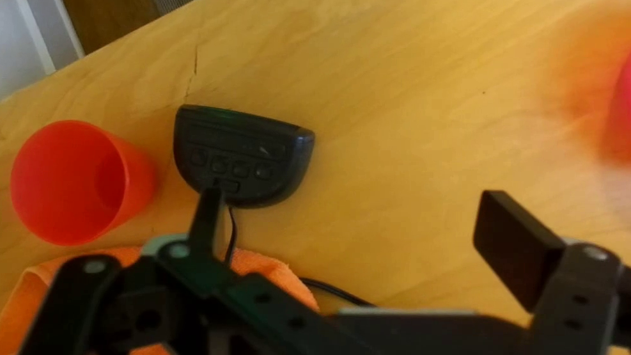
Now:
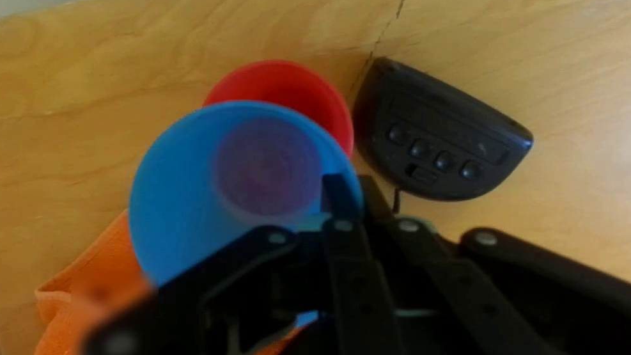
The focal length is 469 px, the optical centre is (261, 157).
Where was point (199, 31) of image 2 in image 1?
[50, 123]
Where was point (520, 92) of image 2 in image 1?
[305, 105]
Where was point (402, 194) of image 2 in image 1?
[240, 212]
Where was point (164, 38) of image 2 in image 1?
[25, 135]
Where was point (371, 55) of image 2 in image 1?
[184, 107]
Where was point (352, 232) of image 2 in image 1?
on the gripper
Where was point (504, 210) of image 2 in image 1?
[326, 204]
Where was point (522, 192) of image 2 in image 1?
[336, 185]
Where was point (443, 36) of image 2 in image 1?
[233, 78]
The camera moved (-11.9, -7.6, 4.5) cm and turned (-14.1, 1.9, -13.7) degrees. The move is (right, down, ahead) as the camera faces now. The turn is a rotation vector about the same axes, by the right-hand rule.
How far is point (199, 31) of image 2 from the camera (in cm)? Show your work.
In image 1: (50, 123)
Lens distortion: small
Without the rotation = (50, 123) rotated by (14.1, -1.9, 13.7) degrees = (46, -55)
Parallax in x = 46 − 199 = -153 px
Pixels from centre = 46 − 261 = -215 px
Depth = (focal length × move right − pixels from centre × move ahead) / parallax = (469 × (-11.9) − (-215) × 4.5) / (-153) = (-5581.1 − (-967.5)) / (-153) = -4613.6 / (-153) = 30.2 cm
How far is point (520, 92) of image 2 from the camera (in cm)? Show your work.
In image 1: (305, 105)
Lens distortion: small
Without the rotation = (305, 105) rotated by (14.1, -1.9, 13.7) degrees = (317, -5)
Parallax in x = 317 − 520 = -203 px
Pixels from centre = 317 − 261 = 56 px
Depth = (focal length × move right − pixels from centre × move ahead) / parallax = (469 × (-11.9) − 56 × 4.5) / (-203) = (-5581.1 − 252) / (-203) = -5833.1 / (-203) = 28.7 cm
